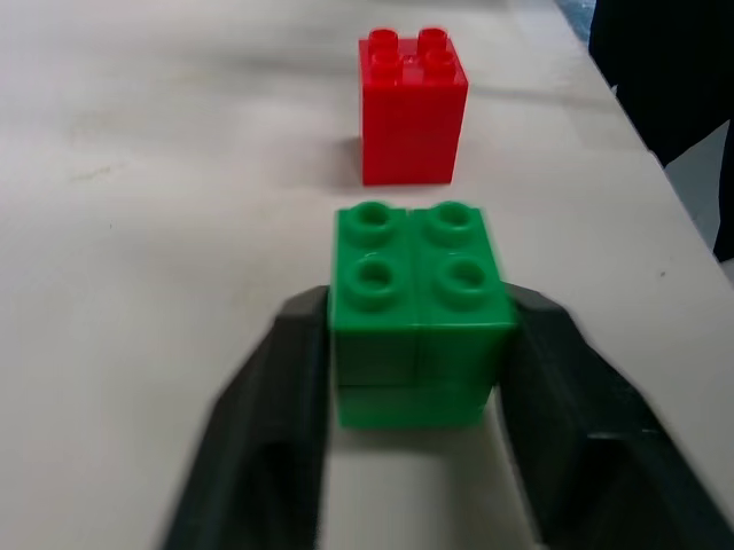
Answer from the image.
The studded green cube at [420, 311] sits 3 inches from the camera.
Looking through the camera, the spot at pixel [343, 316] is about 3 inches away.
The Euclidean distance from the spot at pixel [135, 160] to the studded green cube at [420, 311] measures 5 inches.
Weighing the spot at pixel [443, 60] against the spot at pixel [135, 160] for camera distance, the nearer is the spot at pixel [443, 60].
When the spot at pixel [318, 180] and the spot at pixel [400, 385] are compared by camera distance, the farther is the spot at pixel [318, 180].
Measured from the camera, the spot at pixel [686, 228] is 6 inches away.
